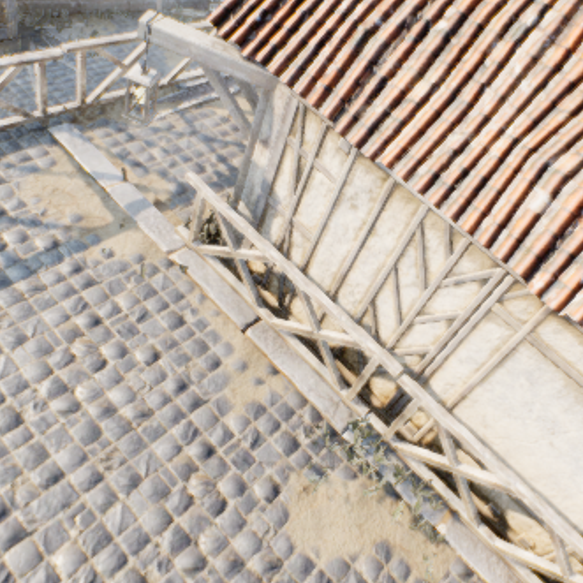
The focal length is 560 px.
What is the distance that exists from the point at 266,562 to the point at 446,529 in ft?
6.60

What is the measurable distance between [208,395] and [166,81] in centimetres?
572

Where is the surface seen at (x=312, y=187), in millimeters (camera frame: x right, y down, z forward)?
(245, -1129, 5962)

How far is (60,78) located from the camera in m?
14.3

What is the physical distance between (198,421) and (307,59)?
3.94 m

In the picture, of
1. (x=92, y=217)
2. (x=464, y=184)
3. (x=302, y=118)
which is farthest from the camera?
(x=92, y=217)

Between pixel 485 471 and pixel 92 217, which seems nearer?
pixel 485 471

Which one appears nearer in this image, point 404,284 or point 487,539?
point 404,284

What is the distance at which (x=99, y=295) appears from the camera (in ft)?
22.7

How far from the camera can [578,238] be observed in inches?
175

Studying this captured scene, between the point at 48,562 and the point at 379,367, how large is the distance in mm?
3714

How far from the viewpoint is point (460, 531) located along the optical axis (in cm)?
625

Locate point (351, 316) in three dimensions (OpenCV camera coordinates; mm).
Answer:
(713, 263, 6496)

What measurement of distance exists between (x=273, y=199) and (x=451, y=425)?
312cm

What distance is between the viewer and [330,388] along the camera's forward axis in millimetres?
6899

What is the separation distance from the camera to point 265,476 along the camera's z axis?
612cm

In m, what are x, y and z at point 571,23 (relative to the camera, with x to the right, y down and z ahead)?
(2.47, -2.36, 4.66)

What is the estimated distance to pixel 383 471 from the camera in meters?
6.43

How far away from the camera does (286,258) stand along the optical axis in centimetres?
678

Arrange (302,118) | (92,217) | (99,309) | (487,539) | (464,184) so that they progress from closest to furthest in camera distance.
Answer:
(464,184) → (302,118) → (487,539) → (99,309) → (92,217)

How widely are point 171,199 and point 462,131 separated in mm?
4640

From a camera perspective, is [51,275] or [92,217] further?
[92,217]

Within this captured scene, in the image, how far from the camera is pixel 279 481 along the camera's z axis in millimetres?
6120
